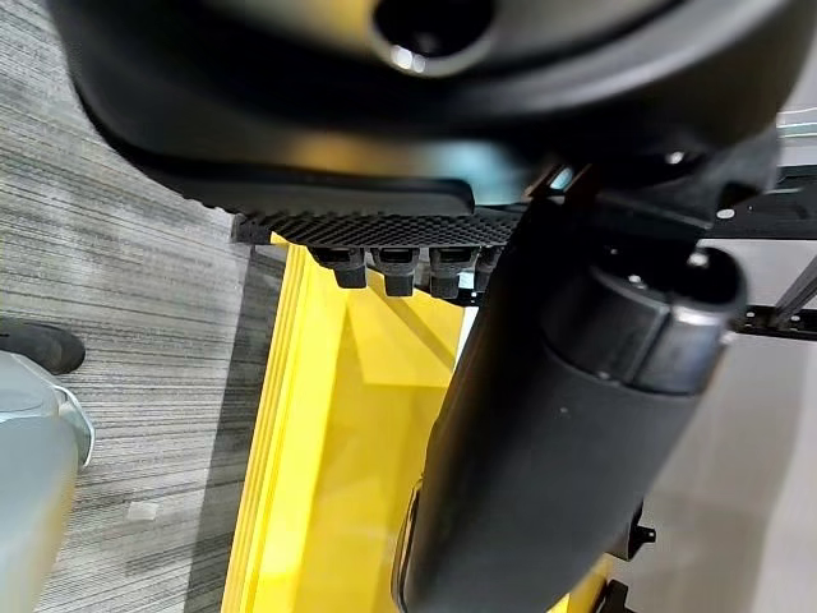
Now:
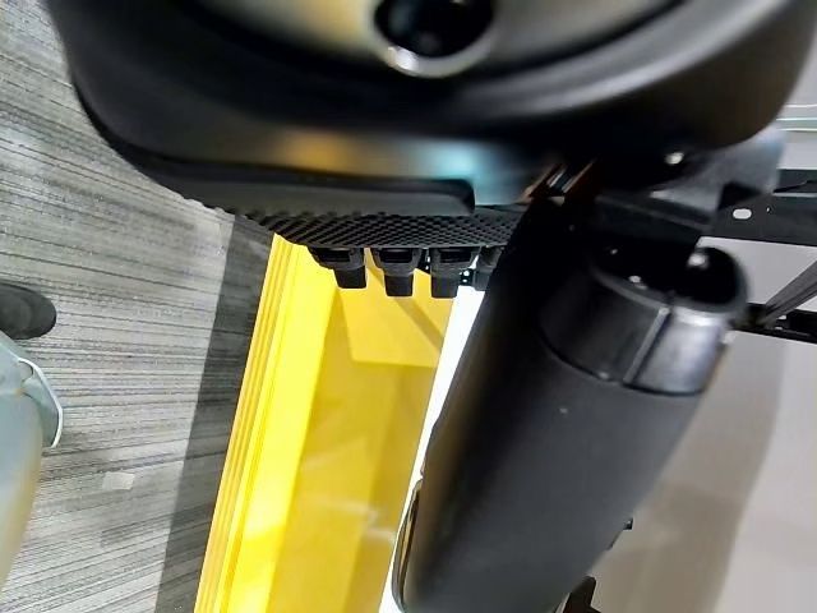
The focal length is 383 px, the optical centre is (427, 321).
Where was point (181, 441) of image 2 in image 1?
[202, 470]
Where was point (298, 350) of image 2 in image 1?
[310, 375]
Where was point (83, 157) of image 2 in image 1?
[110, 206]
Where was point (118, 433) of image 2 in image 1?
[142, 463]
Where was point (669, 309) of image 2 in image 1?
on the gripper
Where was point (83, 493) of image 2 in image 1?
[109, 523]
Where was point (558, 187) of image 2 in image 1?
on the gripper
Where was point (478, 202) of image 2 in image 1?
on the gripper
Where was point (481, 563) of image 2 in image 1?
on the gripper
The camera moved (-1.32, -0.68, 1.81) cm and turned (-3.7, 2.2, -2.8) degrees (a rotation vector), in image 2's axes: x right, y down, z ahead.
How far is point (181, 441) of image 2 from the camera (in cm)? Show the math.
Match in image 1: (202, 470)
Lens distortion: small
With the camera's turn undone = (202, 470) rotated by (3.7, -2.2, 2.8) degrees = (181, 434)
Shift in y = 434 - 441 = -7 px, too small to triangulate
Depth ≈ 64.3 cm
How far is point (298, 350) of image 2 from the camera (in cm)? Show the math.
Match in image 1: (310, 375)
Lens distortion: small
With the camera's turn undone = (310, 375) rotated by (3.7, -2.2, 2.8) degrees = (293, 344)
Shift in y = 344 - 350 = -6 px, too small to triangulate
Depth ≈ 54.0 cm
